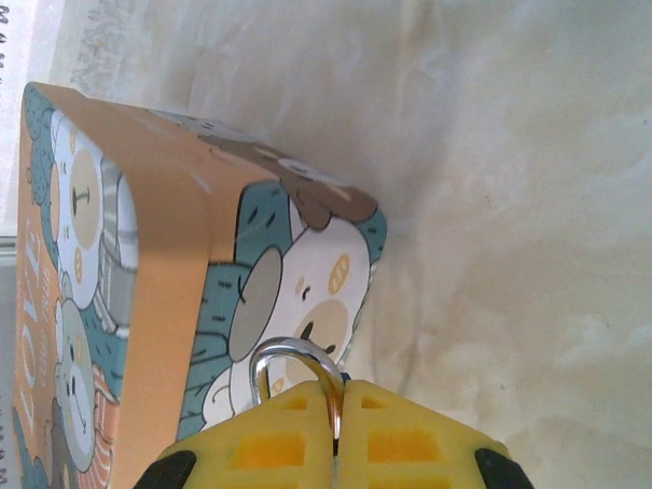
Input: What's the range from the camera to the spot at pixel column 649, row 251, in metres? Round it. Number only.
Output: 0.08
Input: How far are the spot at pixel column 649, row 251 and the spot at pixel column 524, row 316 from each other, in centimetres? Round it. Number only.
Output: 3
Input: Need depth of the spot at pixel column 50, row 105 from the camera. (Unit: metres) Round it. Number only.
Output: 0.12
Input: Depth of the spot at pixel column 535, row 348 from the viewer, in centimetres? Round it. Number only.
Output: 9
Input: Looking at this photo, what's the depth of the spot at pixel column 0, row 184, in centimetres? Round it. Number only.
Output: 63
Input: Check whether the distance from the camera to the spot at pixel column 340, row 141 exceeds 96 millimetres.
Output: Yes.
